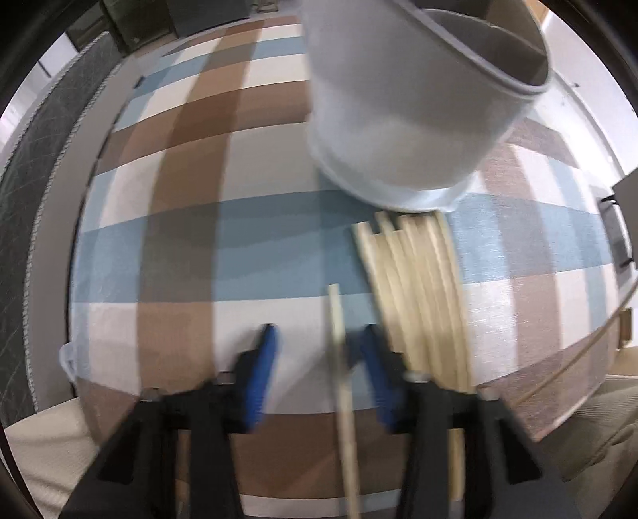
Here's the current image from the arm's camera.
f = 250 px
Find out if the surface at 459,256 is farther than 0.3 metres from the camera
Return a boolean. false
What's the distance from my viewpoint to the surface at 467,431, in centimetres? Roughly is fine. About 6 centimetres from the camera.
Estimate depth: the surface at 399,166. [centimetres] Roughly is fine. About 11 centimetres from the camera.
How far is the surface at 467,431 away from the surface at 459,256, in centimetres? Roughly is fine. Roughly 11 centimetres in a straight line.
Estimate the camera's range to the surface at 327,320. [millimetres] Somewhere near 132 millimetres.
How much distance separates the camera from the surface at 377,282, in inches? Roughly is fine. The camera is 5 inches from the surface at 377,282.
